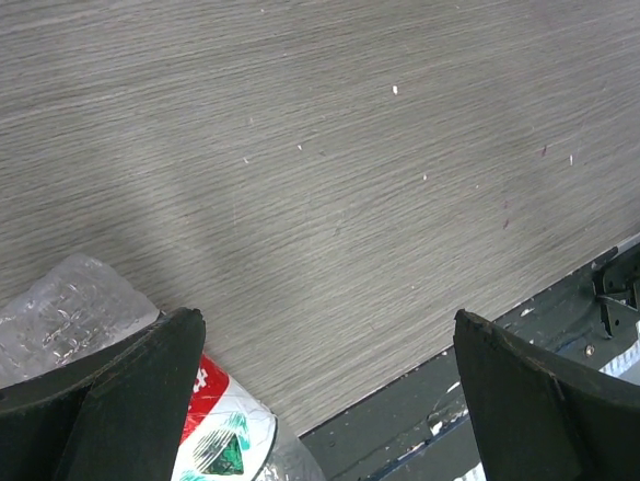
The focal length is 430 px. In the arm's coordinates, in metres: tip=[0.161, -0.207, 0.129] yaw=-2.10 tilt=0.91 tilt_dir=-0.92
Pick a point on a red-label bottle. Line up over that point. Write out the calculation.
Red-label bottle: pixel (222, 455)
Spot straight below the gripper: (243, 285)
Error right in the image: about -0.025 m
Error up in the image: about -0.070 m
Image right, in the arm's axes = (cos(yaw), sin(yaw)) = (cos(-2.10), sin(-2.10)) = (-0.505, -0.863)
Image up, in the arm's axes = (-sin(yaw), cos(yaw)) = (0.863, -0.505)
Move = error right * image right + error up * image up = -0.025 * (-0.505, -0.863) + (-0.070) * (0.863, -0.505) = (-0.048, 0.057) m
New position = tip + move = (0.161, -0.207) + (-0.048, 0.057) = (0.113, -0.150) m
Distance to move = sqrt((-0.048)^2 + 0.057^2) = 0.075 m
Lined up already (within 0.02 m)? 0.075 >= 0.02, so no
